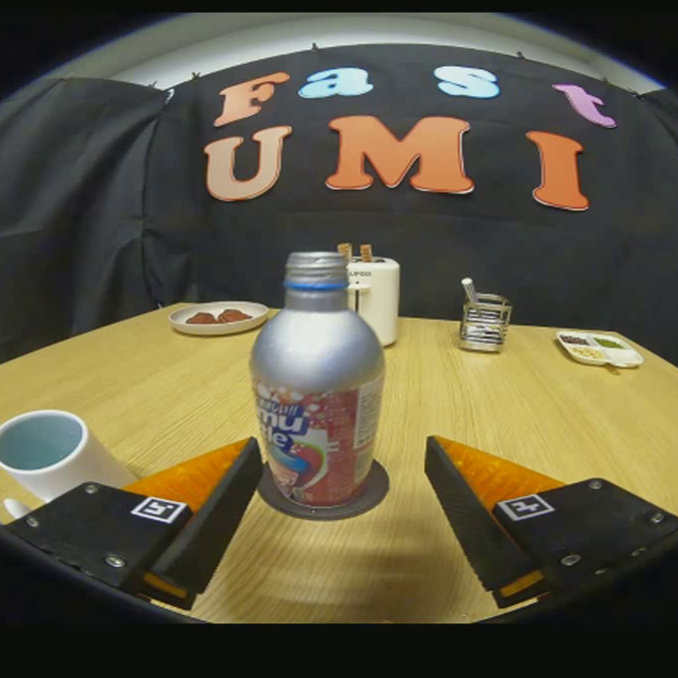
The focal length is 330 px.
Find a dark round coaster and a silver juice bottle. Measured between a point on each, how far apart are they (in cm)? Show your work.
Dark round coaster: at (376, 481), depth ≈ 24.7 cm
Silver juice bottle: at (319, 351), depth ≈ 16.1 cm
Gap in the image plane ≈ 14.0 cm
Depth gap = 24.7 - 16.1 = 8.6 cm
Distance = √(gap in the image plane² + depth gap²) = √(14.0² + 8.6²) = 16.4 cm
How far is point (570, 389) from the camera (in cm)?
37.7
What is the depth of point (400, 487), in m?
0.242
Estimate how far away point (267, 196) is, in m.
0.762
